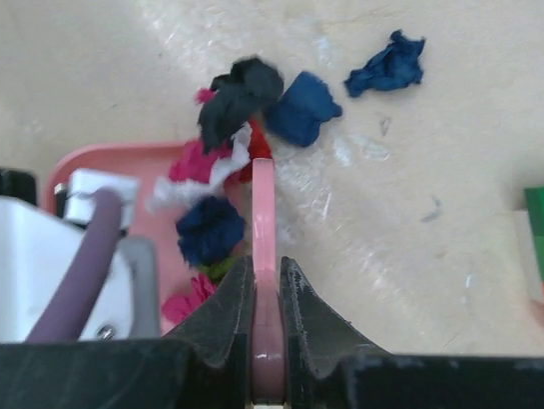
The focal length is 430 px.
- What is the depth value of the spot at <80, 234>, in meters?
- 0.134 m
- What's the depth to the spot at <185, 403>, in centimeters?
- 3.2 cm
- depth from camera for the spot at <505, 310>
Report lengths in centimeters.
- 30.6 cm
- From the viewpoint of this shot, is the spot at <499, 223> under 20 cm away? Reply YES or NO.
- NO
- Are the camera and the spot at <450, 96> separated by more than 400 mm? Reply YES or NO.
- NO
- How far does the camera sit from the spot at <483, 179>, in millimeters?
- 306 mm
